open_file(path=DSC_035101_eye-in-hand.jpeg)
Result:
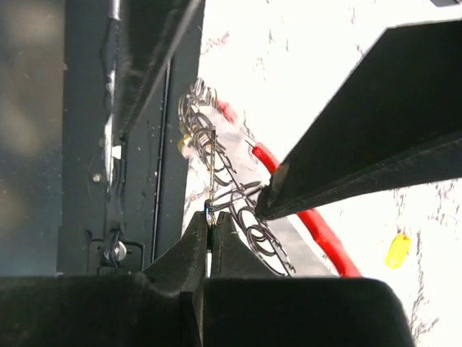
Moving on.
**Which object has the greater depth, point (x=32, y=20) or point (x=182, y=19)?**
Point (x=32, y=20)

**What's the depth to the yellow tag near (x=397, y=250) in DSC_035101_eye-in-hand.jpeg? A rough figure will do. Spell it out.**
Forty-one centimetres

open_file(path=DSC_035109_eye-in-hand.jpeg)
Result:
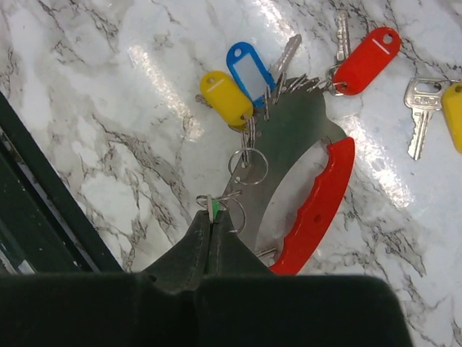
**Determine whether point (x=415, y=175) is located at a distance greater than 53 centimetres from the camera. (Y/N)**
N

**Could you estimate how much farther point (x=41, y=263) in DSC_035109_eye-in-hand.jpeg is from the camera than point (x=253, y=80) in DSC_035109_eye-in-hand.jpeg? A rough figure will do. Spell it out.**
Seven centimetres

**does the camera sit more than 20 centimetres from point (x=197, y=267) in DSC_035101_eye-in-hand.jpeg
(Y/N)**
N

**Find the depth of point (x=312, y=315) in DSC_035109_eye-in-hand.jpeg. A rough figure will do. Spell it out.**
Three centimetres

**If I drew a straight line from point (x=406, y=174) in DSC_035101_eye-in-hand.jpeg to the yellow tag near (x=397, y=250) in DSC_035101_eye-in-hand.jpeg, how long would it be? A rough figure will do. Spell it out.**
Thirty-nine centimetres

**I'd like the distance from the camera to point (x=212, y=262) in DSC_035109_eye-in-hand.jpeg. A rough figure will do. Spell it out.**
Nine centimetres

